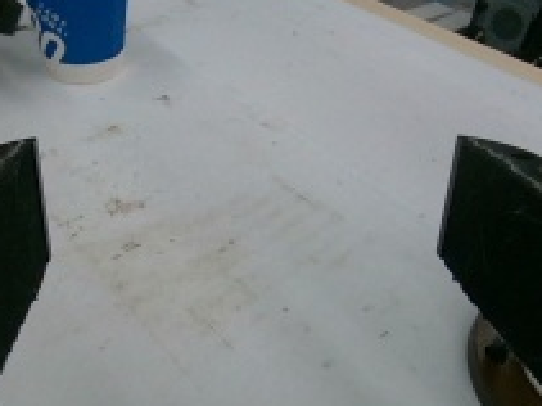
[INFO] the surface at column 432, row 255 camera range (centimeters): 29.8
[INFO] the cup @ column 75, row 3 z distance from camera (centimeters): 35.5
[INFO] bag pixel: Not in the image
[INFO] the surface at column 183, row 3 camera distance (centimeters): 52.0
